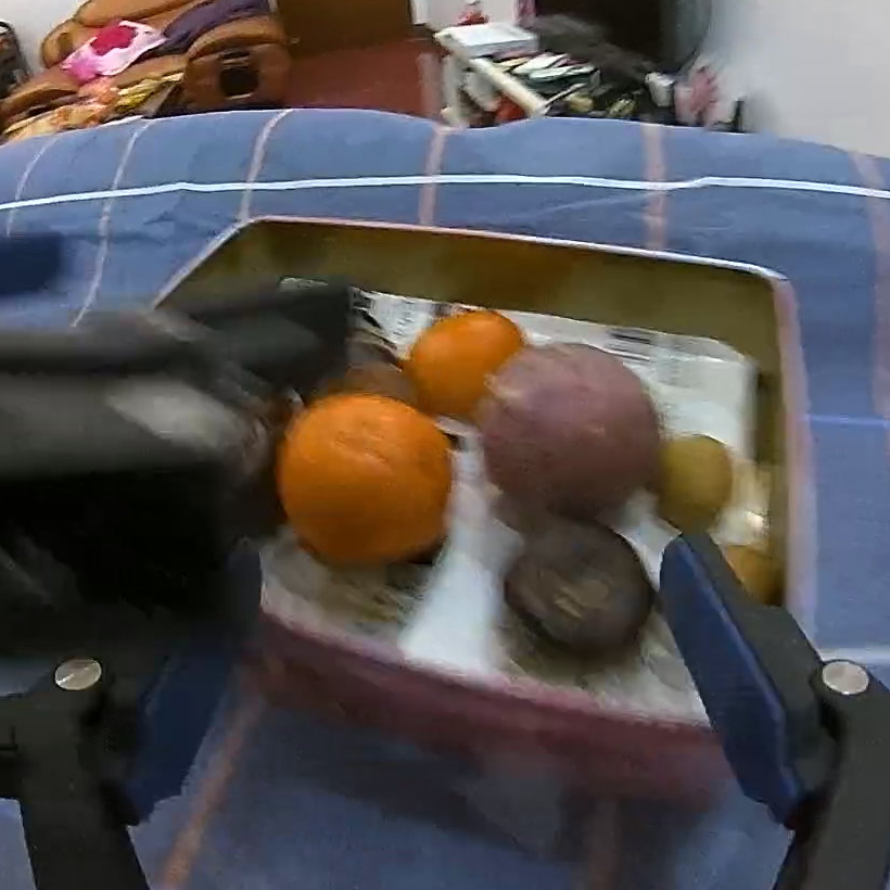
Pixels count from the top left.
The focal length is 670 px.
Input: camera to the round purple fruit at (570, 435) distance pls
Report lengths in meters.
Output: ~0.158 meters.
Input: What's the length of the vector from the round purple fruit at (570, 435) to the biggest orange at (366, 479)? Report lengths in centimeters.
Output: ~5.0 centimeters.
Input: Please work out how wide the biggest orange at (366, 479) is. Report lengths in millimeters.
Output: ~46 millimeters.
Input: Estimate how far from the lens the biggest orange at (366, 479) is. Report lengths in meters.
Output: ~0.160 meters.
